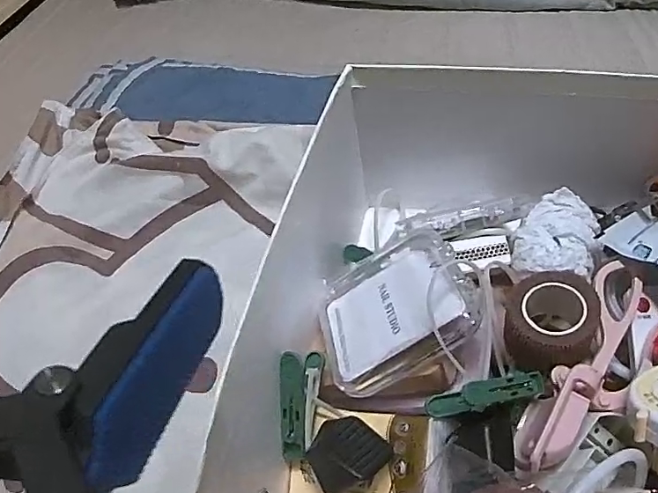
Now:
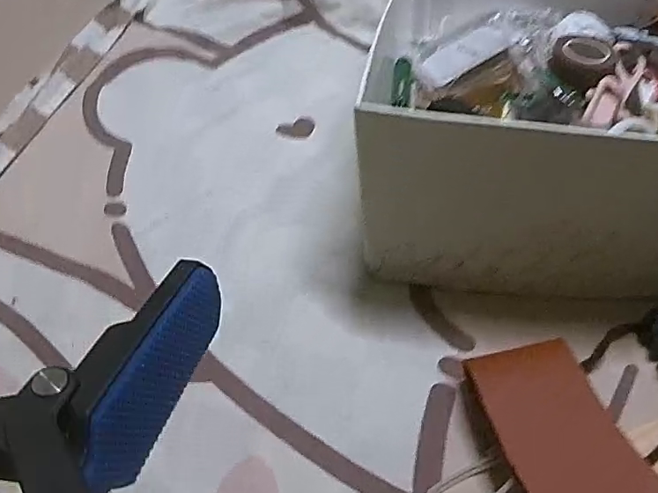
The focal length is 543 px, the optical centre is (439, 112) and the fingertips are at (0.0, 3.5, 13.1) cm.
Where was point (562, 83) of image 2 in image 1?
[518, 362]
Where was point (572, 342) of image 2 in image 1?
out of view
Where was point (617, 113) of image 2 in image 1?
[589, 415]
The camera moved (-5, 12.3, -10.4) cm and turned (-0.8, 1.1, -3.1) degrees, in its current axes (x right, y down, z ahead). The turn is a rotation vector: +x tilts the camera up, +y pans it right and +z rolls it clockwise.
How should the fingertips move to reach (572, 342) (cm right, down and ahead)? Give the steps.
Match in image 1: out of view, so can't triangulate
Depth by eye: about 24.0 cm
Right of the camera: about 6.4 cm
Down from the camera: about 11.1 cm
Offset = (right, down, depth) - fingertips = (6.4, 11.1, 24.0) - (0.0, 3.5, 13.1) = (6.4, 7.6, 10.9) cm
Between the fingers? no
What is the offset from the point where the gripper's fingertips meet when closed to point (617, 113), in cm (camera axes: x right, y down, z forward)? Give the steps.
Match in image 1: (589, 415)
Lens distortion: too large to triangulate
Depth by eye: about 30.0 cm
Right of the camera: about 10.2 cm
Down from the camera: about 0.1 cm
Offset = (right, down, depth) - fingertips = (10.2, 0.1, 30.0) - (0.0, 3.5, 13.1) = (10.2, -3.4, 16.9) cm
Between the fingers? no
